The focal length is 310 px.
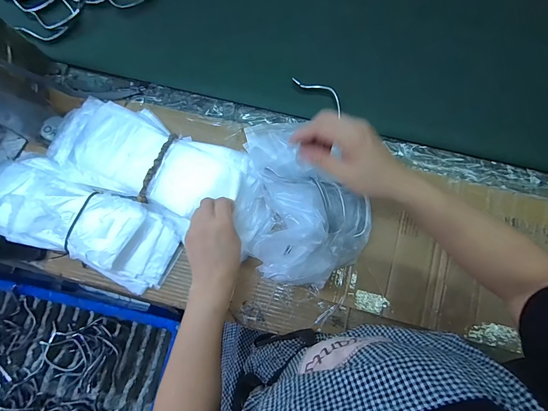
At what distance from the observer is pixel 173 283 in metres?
0.512

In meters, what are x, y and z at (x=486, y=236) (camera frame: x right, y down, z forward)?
(0.242, 0.035, 0.335)

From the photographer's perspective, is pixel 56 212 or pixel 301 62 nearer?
pixel 56 212

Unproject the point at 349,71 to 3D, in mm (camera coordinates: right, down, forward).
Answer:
(154, -271, 615)

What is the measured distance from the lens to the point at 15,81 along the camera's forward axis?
1.627 feet

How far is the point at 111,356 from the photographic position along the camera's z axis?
0.693 meters

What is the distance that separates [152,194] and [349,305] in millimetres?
348

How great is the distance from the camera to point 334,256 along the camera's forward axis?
0.435m

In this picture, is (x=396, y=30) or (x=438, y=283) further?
(x=396, y=30)

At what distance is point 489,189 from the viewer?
18.38 inches

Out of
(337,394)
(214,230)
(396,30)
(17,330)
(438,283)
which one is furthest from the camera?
(17,330)

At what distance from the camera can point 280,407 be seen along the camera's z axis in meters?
0.274

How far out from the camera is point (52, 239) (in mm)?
495

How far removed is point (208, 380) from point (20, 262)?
1.340ft

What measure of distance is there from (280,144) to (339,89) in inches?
11.26

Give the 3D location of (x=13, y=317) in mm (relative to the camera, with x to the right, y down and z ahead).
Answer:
(-585, 252, 738)

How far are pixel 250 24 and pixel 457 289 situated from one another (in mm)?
628

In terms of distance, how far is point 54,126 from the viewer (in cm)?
54.0

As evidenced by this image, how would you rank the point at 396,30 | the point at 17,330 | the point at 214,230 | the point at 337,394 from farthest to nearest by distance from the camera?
1. the point at 17,330
2. the point at 396,30
3. the point at 214,230
4. the point at 337,394

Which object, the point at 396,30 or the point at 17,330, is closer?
the point at 396,30

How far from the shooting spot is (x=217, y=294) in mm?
396

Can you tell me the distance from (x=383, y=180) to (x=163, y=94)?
43.1 centimetres

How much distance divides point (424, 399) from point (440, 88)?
1.671 ft
